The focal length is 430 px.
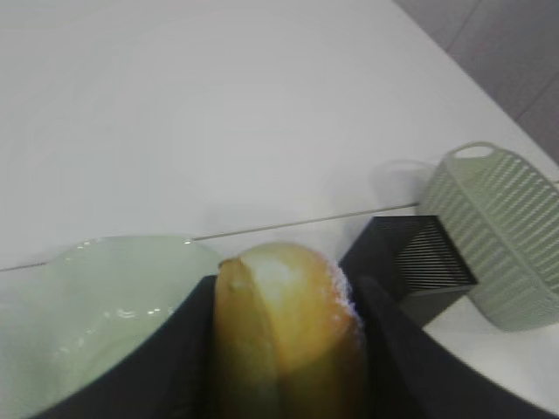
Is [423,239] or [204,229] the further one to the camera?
[204,229]

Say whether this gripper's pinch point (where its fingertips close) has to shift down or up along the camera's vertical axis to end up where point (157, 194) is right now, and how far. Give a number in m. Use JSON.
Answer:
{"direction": "up", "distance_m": 0.033}

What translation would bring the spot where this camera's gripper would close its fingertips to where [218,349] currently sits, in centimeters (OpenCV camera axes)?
(-1.6, 0.4, -2.2)

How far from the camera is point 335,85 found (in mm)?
702

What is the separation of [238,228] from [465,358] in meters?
0.263

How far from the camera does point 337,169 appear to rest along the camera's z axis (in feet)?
1.851

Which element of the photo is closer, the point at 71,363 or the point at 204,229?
the point at 71,363

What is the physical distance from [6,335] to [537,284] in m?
0.434

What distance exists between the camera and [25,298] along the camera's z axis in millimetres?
296

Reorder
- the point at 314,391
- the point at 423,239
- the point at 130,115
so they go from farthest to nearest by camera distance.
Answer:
the point at 130,115 → the point at 423,239 → the point at 314,391

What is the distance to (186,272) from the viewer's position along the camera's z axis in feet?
1.188

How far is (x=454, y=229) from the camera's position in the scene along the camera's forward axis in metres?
0.480

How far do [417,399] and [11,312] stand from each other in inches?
11.78

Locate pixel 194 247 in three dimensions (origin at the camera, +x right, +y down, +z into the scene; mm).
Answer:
(-72, 44, 362)

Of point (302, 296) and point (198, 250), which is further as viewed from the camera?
point (198, 250)

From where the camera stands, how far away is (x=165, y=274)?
36.2 cm

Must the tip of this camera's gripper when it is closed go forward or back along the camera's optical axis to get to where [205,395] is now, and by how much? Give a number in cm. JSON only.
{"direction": "back", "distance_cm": 2.6}

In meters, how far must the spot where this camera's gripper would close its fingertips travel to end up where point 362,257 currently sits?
0.272

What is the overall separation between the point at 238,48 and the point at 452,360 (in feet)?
2.171

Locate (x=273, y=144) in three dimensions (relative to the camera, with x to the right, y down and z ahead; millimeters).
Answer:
(-8, -66, 557)

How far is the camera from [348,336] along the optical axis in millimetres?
92

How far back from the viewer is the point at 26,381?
11.08 inches

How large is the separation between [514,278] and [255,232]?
0.259 m

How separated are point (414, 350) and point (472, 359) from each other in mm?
414

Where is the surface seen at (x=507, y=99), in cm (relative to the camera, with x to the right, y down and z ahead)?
(85.3, -35.7, 162.6)

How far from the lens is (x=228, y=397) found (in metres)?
0.090

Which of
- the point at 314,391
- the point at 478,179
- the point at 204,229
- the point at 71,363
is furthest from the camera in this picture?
the point at 478,179
